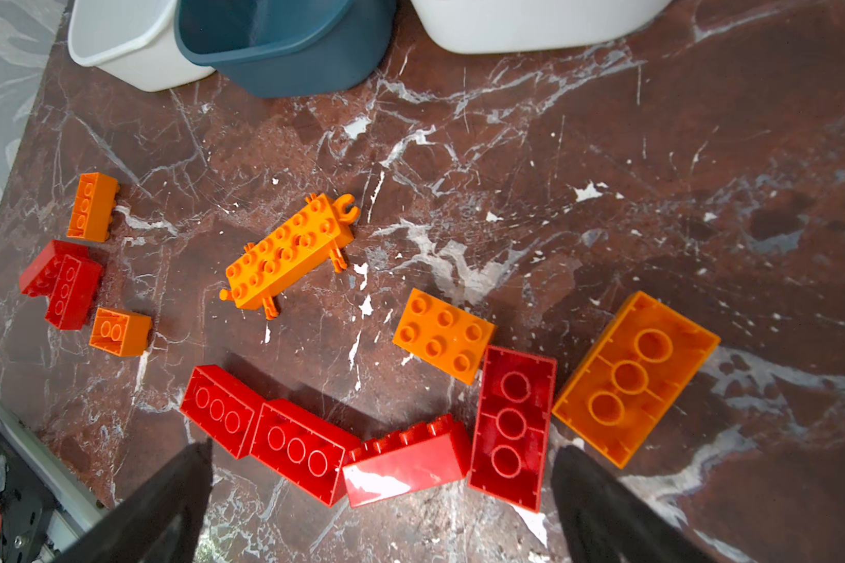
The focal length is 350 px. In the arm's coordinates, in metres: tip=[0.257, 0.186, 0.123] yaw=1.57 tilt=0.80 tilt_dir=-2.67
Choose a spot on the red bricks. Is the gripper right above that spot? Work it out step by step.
Red bricks: at (301, 445)
Spot straight below the gripper: (459, 399)
Offset right in the image ≈ -0.094 m
Offset up in the image ≈ -0.026 m
Image right, in the arm's axes = (cos(yaw), sin(yaw)) = (cos(1.57), sin(1.57)) = (0.001, 1.000)
Image up, in the arm's axes = (-sin(yaw), cos(yaw)) = (-1.000, 0.001)
Move = offset right × image right + offset up × image up = -0.094 × (0.001, 1.000) + (-0.026) × (-1.000, 0.001) = (0.026, -0.094) m
New position = tip + move = (0.257, 0.186) + (0.026, -0.094) = (0.283, 0.092) m
Length of the move = √(0.026² + (-0.094)²) = 0.098 m
Lined up (within 0.02 m)? 0.098 ≥ 0.02, so no
